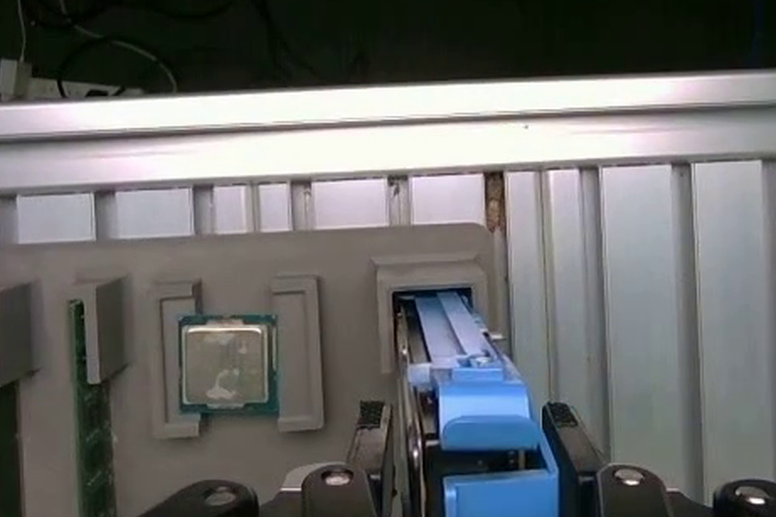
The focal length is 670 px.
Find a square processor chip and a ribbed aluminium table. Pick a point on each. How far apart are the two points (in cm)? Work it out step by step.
Square processor chip: at (228, 362), depth ≈ 25.2 cm
Ribbed aluminium table: at (738, 298), depth ≈ 28.3 cm
Gap across the image ≈ 20.9 cm
Depth gap = 28.3 - 25.2 = 3.1 cm
Distance = √(gap across the image² + depth gap²) = √(20.9² + 3.1²) = 21.1 cm
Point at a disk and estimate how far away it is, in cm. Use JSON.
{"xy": [460, 341], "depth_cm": 17.1}
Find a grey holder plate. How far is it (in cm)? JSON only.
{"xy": [342, 266], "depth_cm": 26.6}
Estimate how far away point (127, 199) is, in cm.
27.0
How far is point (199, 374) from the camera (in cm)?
25.1
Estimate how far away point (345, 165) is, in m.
0.274
